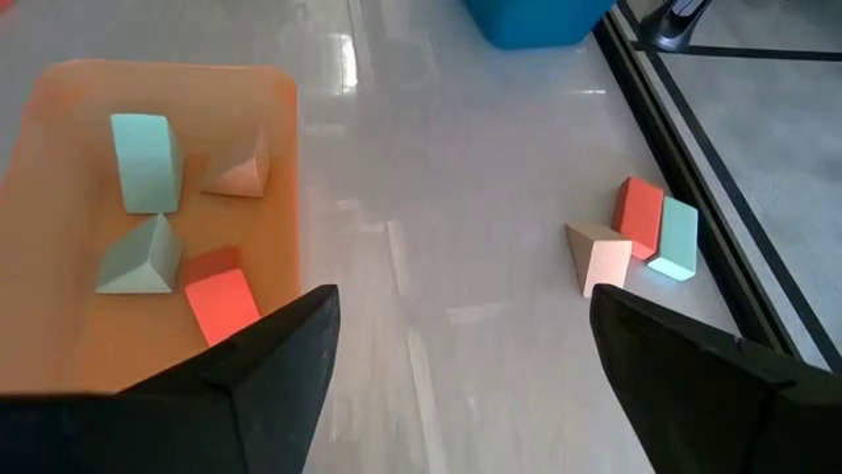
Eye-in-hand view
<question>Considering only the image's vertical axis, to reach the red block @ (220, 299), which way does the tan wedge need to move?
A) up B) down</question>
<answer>B</answer>
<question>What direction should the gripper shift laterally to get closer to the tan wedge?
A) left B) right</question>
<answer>A</answer>
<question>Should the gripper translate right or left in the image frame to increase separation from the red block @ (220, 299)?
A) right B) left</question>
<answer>A</answer>
